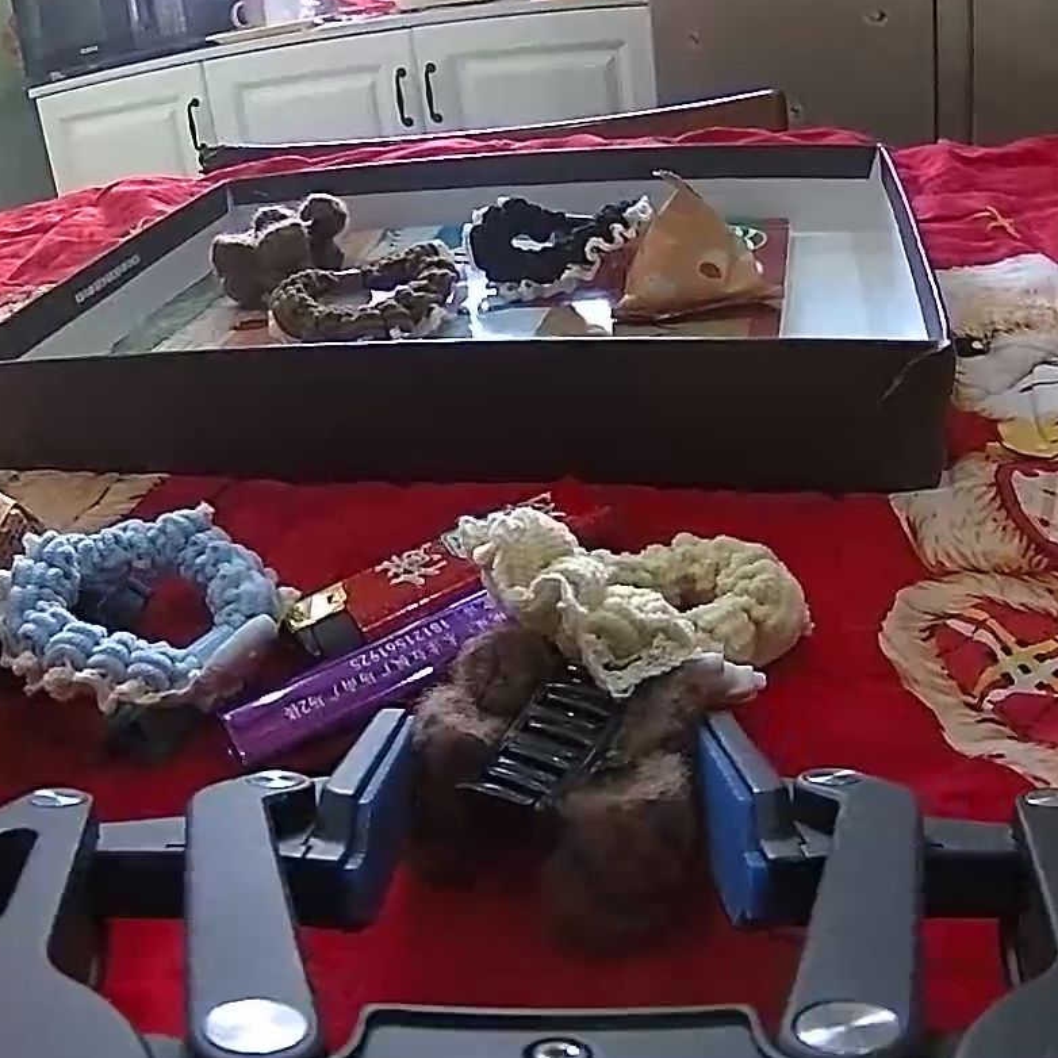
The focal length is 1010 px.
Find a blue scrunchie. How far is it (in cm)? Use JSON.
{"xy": [62, 654], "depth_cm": 18.1}
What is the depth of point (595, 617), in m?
0.14
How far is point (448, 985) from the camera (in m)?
0.14
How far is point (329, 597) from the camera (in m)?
0.22
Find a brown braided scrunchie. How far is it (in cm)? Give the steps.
Location: (333, 306)
Opposite edges: (272, 324), (459, 279)
Apparent size = sqrt((459 - 272)^2 + (324 - 279)^2) = 192 px
Real size: about 6.8 cm
Distance from the camera = focal length * real size / apparent size = 1010 * 6.8 / 192 = 35.8 cm
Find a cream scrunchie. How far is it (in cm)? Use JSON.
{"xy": [633, 617], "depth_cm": 14.0}
